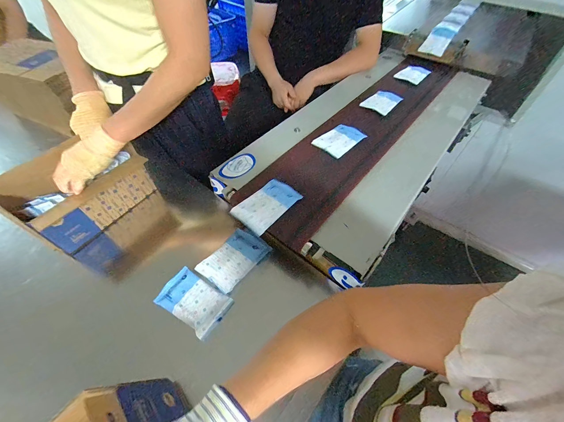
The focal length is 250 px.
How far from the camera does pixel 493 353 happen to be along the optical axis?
0.577 ft

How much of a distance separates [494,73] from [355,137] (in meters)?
0.792

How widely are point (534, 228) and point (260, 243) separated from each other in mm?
1501

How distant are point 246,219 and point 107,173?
1.104ft

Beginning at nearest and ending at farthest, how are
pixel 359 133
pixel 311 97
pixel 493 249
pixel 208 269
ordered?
pixel 208 269 < pixel 359 133 < pixel 311 97 < pixel 493 249

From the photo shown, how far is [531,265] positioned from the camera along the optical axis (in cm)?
140.5

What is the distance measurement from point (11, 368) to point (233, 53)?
106.00 inches

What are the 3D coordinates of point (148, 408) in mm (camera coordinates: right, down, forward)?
(-172, 256, 328)

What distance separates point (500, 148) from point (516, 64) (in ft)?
1.273

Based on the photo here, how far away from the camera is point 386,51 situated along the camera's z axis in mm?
934

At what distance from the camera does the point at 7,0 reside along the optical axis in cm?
115.3

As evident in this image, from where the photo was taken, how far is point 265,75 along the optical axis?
1032 millimetres

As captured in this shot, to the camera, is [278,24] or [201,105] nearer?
[201,105]

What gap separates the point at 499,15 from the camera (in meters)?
0.896

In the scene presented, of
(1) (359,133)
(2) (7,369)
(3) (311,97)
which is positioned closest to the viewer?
(1) (359,133)

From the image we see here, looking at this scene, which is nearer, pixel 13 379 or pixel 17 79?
pixel 17 79

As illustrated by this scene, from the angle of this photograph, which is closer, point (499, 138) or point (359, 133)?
point (359, 133)

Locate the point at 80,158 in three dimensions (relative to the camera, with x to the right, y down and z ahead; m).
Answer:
(-0.381, -0.099, 0.482)

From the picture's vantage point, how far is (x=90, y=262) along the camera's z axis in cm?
61.4

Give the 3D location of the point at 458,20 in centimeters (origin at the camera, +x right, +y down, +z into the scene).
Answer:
(71.8, -77.7, 103.8)

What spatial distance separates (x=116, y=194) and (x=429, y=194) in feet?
4.909

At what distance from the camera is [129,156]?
23.13 inches

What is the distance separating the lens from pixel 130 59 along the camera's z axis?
0.507 meters
